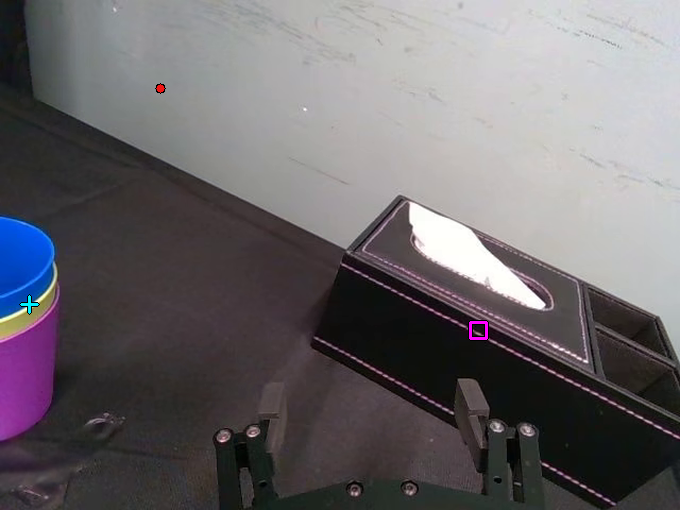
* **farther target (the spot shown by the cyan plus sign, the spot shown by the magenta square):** the spot shown by the magenta square
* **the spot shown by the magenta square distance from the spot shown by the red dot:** 74.6 cm
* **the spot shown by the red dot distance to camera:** 76.2 cm
